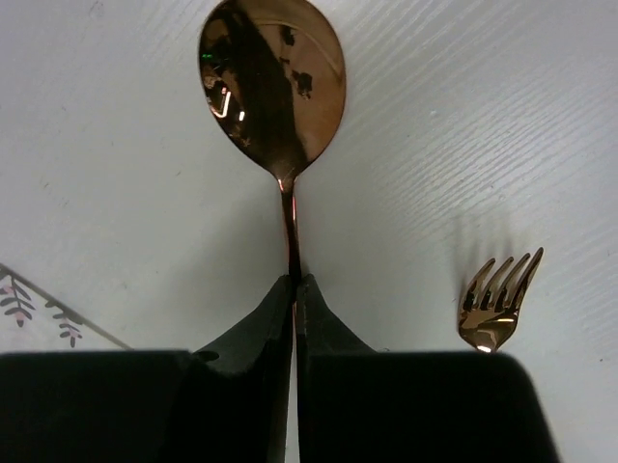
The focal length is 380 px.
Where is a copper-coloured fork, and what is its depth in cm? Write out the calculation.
Position in the image: (490, 308)
Opposite edges: (470, 284), (520, 303)
Size in pixels = sqrt((520 - 470)^2 + (303 - 284)^2) = 53 px
Physical size ≈ 2.1 cm
Depth = focal length * physical size / size in pixels = 380 * 2.1 / 53 = 15.1 cm
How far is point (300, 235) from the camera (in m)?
0.140
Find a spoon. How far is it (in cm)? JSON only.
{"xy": [271, 55], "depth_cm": 10.7}
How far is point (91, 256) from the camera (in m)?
0.147
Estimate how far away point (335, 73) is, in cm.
11.0
